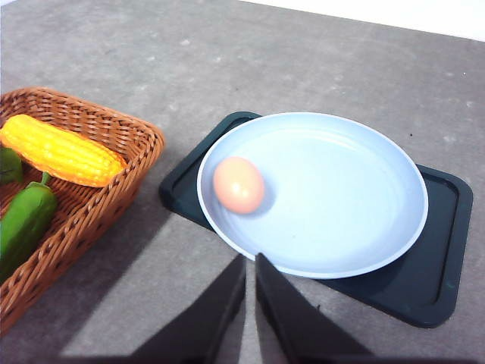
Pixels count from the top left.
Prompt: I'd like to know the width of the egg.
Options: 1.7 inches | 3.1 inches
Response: 1.7 inches

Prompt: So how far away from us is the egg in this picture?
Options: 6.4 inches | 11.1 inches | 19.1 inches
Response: 11.1 inches

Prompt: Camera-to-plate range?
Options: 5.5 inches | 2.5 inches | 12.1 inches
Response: 12.1 inches

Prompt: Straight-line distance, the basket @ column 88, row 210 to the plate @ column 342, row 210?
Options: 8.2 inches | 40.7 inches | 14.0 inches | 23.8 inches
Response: 8.2 inches

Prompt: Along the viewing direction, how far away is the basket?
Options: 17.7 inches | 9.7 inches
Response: 9.7 inches

